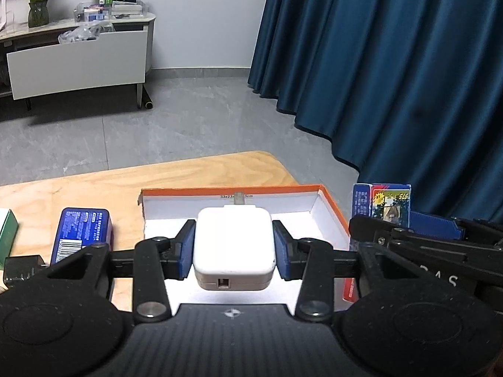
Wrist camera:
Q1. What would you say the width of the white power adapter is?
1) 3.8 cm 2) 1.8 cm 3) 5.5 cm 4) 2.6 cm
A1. 1) 3.8 cm

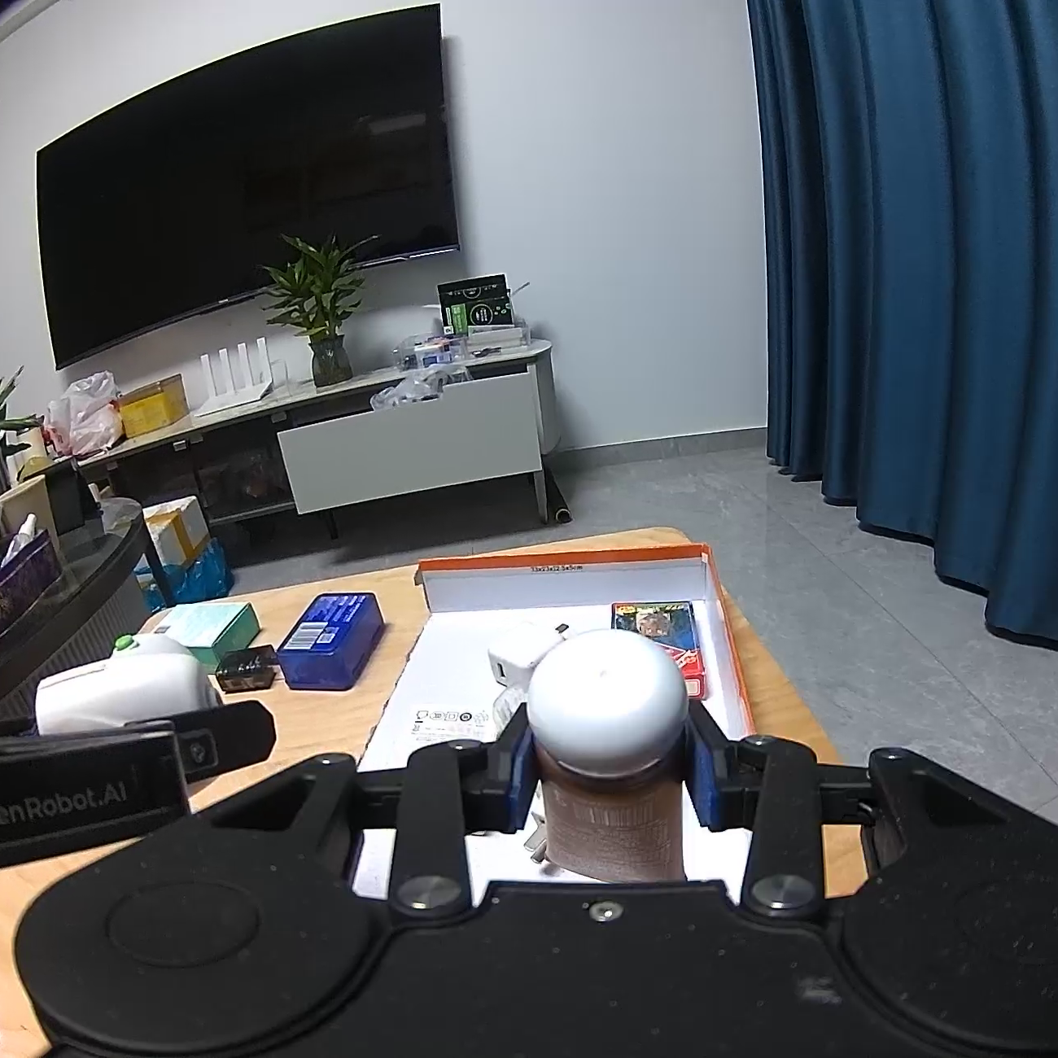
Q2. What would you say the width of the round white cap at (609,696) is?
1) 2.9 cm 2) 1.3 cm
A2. 1) 2.9 cm

